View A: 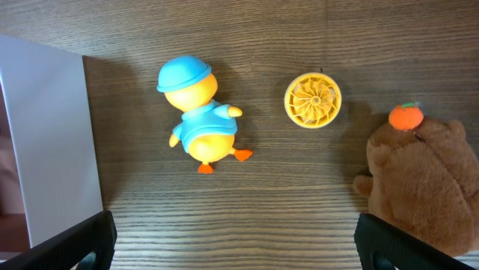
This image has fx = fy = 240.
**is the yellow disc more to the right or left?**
right

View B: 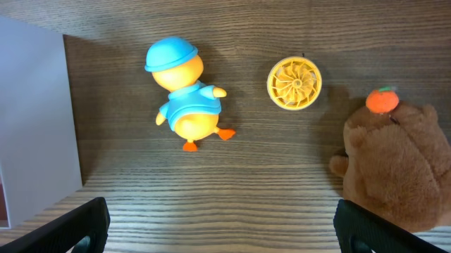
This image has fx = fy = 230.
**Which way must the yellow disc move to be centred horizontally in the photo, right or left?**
left

